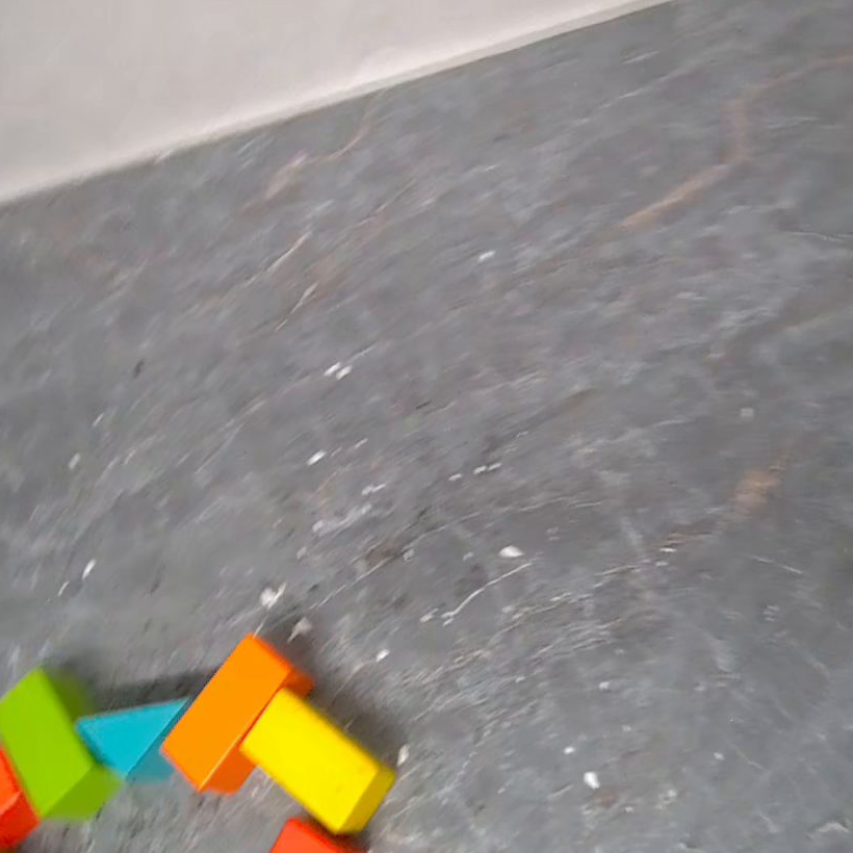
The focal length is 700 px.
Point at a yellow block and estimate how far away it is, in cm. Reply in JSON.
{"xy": [303, 750], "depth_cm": 30.0}
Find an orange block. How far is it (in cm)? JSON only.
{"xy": [206, 738], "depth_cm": 30.9}
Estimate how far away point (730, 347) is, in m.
0.367
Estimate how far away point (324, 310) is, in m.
0.426
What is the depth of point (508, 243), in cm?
42.0
